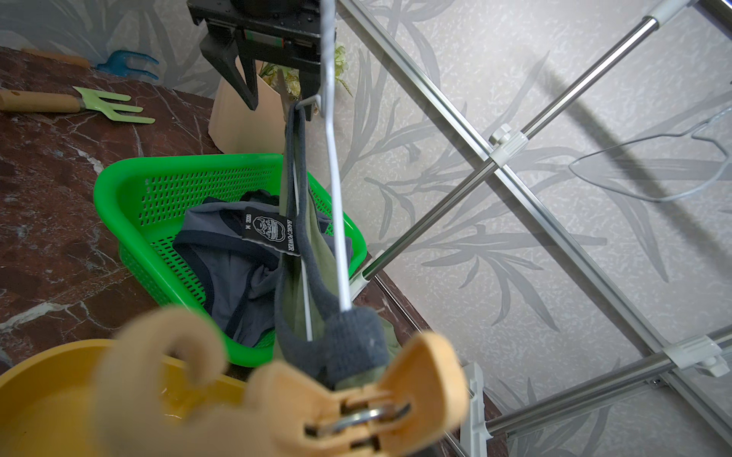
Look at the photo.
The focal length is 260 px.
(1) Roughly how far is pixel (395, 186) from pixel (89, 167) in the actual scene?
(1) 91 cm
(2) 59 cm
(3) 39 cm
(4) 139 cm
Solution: 2
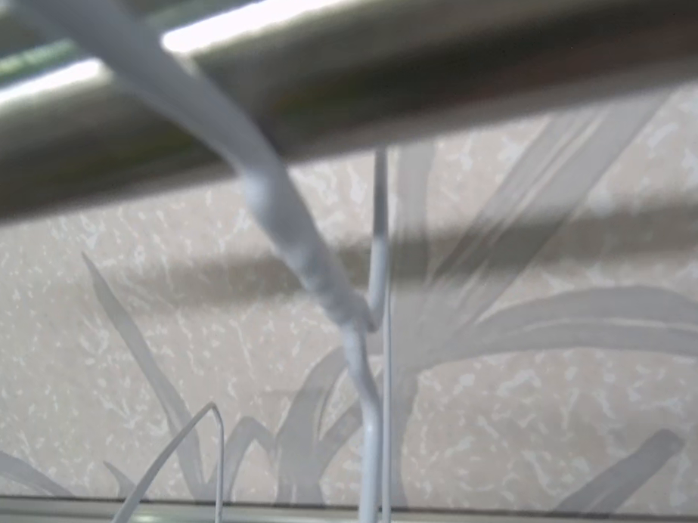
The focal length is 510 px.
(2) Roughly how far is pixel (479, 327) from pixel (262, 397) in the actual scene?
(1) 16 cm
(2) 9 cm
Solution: 1
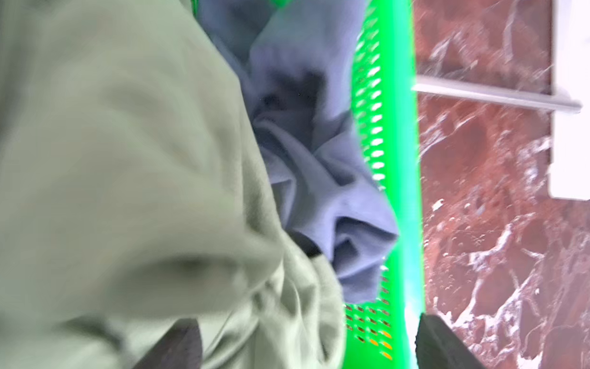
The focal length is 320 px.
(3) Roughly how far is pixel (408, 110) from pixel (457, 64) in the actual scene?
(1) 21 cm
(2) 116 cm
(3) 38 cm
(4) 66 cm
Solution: 1
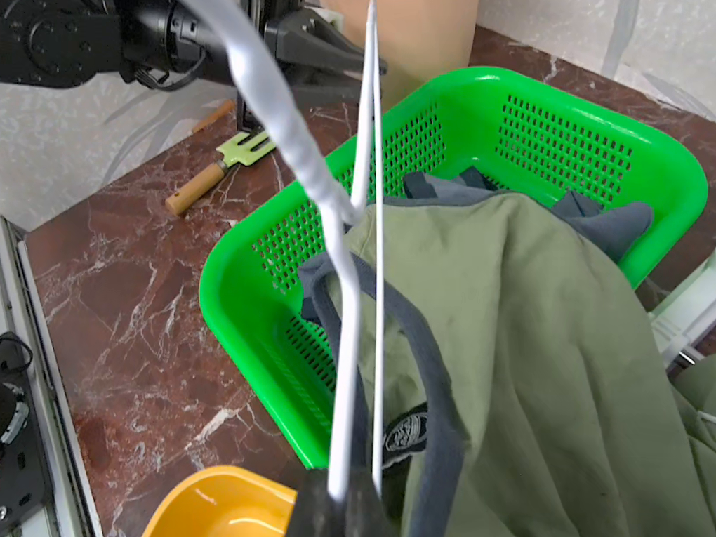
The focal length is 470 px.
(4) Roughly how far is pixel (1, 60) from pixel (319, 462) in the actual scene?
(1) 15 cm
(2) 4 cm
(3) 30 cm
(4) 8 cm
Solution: 3
